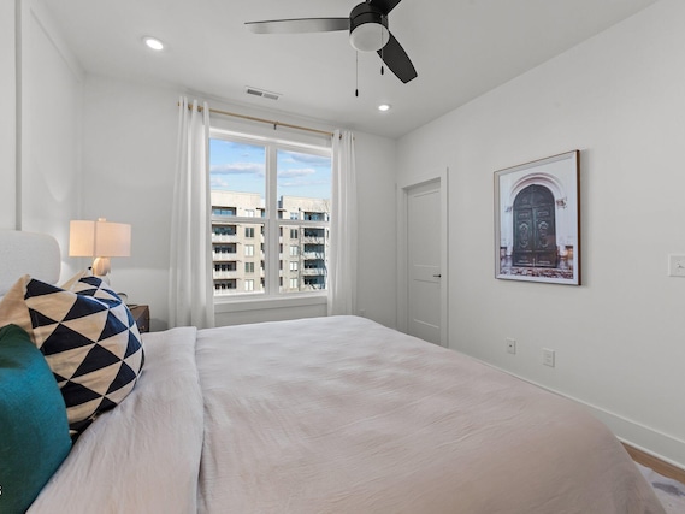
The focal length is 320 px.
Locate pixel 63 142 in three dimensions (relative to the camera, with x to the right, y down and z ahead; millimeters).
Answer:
(-2034, -834, 2372)

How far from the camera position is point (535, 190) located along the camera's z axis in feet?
8.34

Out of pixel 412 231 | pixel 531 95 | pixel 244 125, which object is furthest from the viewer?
pixel 412 231

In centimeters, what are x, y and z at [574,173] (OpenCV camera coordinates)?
(165, -59, 226)

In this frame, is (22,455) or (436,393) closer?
(22,455)

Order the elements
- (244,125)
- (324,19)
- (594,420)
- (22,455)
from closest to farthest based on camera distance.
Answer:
(22,455) < (594,420) < (324,19) < (244,125)

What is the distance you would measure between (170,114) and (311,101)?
1.32m

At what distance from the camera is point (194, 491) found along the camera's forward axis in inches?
25.4

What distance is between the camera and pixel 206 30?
2.20 meters

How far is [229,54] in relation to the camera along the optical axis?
8.05 feet

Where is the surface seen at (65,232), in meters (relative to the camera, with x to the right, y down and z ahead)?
(-2.06, -0.18, 2.43)

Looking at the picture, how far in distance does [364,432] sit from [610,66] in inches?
107

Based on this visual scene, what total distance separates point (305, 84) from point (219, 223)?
1.57 meters

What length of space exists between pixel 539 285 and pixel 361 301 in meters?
1.96

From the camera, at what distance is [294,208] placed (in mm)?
3676

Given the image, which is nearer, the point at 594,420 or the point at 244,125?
the point at 594,420

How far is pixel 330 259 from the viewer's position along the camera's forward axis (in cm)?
367

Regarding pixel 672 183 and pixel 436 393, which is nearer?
pixel 436 393

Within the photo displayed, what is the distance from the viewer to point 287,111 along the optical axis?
3436 mm

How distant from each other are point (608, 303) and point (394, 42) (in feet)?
7.03

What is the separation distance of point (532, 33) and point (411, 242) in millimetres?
2350

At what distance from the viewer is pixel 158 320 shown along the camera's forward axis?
2.96 m

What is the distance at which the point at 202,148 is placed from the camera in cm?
305
